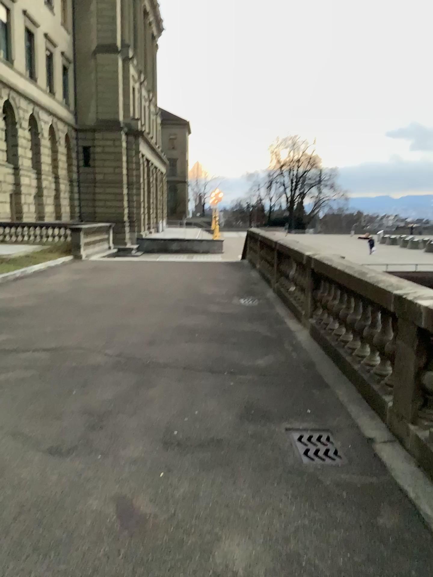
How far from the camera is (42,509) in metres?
2.49

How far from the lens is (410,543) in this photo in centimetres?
240

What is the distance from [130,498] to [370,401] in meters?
2.34

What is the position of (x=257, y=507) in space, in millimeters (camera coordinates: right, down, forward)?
(228, 1236, 2637)

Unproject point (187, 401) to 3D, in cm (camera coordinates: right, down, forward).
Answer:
(-24, 99, 400)

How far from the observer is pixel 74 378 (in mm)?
4309

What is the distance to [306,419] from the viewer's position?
12.5ft

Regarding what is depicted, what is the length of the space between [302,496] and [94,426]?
1.54m

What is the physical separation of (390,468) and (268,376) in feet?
5.59

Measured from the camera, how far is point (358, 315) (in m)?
4.59

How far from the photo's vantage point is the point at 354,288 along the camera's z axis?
15.2ft

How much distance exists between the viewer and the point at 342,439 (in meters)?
3.50

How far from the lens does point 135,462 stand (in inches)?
118

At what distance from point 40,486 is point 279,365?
2.84 meters

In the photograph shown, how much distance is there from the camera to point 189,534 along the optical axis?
7.82 ft

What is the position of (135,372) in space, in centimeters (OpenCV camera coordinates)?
(-76, 85, 457)

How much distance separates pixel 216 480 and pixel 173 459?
1.11ft
